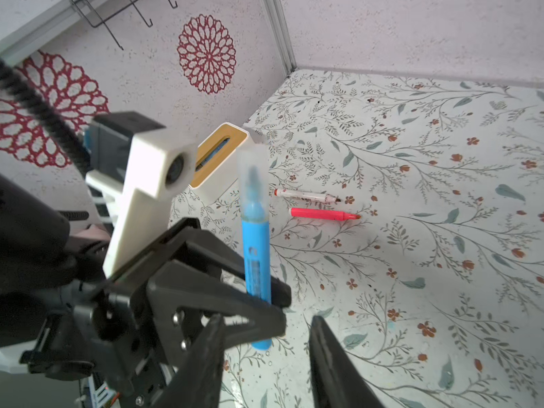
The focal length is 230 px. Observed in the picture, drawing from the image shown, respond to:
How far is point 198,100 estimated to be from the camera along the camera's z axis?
24.56 inches

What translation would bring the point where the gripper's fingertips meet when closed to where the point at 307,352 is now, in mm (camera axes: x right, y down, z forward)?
(50, 135, 212)

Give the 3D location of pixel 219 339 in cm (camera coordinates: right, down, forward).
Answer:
(-1.9, 4.6, 8.3)

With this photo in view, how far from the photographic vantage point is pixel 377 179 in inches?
15.96

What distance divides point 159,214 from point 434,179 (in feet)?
1.31

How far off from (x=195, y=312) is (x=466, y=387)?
287mm

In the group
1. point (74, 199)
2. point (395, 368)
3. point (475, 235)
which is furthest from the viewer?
point (74, 199)

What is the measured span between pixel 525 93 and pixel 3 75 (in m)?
0.63

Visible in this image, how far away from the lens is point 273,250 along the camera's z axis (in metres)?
0.41

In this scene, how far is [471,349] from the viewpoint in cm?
25.5

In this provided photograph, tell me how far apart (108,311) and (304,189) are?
374mm

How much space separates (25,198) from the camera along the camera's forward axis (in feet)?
0.46

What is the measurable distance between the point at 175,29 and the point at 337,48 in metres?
0.42

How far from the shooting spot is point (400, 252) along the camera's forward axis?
33.0 cm

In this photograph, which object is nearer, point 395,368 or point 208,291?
point 208,291

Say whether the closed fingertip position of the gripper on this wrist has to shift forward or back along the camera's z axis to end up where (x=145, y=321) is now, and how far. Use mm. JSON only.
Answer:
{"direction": "forward", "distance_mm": 35}

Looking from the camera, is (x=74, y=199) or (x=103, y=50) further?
(x=74, y=199)

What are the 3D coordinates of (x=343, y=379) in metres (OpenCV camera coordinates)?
(0.019, 0.045, 0.064)

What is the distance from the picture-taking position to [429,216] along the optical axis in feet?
1.12

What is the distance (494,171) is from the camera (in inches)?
13.39

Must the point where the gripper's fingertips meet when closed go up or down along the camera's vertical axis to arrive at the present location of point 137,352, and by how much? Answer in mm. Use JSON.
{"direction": "down", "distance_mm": 33}

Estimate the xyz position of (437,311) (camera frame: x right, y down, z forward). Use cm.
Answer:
(19.7, 12.1, 28.1)

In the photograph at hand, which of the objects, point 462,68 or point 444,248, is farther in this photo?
point 462,68

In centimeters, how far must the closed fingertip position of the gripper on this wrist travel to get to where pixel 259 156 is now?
7.1

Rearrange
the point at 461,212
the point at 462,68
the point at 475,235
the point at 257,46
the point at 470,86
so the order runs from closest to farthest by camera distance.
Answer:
1. the point at 475,235
2. the point at 461,212
3. the point at 470,86
4. the point at 462,68
5. the point at 257,46

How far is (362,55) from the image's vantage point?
0.59 metres

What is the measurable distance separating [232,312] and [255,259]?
33 mm
